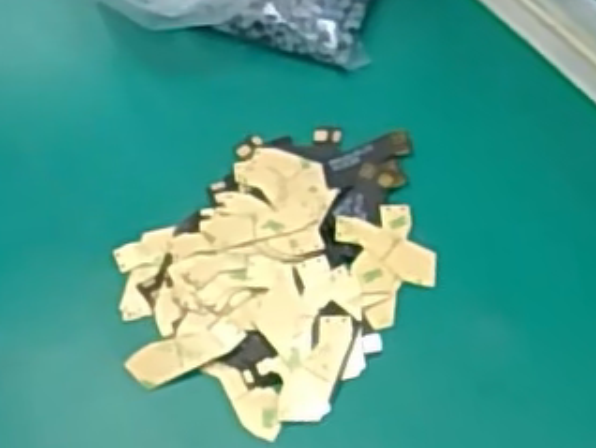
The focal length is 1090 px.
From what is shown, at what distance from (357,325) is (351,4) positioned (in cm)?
14.0

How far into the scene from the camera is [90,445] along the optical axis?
338mm

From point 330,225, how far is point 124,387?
8.5 centimetres

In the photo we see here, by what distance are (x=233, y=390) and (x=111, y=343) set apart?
0.045m

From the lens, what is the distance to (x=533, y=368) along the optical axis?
328 mm

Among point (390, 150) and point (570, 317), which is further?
point (390, 150)

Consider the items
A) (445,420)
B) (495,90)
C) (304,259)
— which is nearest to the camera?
(445,420)

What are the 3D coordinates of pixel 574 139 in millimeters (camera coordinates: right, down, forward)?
(97, -30, 380)

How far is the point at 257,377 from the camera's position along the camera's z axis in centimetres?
33.9

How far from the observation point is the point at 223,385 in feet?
1.114

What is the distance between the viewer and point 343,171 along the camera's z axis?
0.376 metres

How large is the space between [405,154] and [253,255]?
69mm

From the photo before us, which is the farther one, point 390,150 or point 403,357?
point 390,150

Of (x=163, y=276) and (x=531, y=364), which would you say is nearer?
(x=531, y=364)

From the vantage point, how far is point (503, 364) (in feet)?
1.083

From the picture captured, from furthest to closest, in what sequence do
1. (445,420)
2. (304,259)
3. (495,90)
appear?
(495,90) → (304,259) → (445,420)

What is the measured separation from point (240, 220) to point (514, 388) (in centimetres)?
10.7

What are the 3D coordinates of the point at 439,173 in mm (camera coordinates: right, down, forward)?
(49, -18, 379)

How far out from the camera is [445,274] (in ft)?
1.162

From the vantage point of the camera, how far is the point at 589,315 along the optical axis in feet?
1.107

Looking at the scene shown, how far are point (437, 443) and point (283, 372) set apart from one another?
5.2 centimetres

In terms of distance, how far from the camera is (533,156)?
0.377 m

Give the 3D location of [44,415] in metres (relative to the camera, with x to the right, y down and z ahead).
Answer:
(-0.080, 0.061, 0.346)
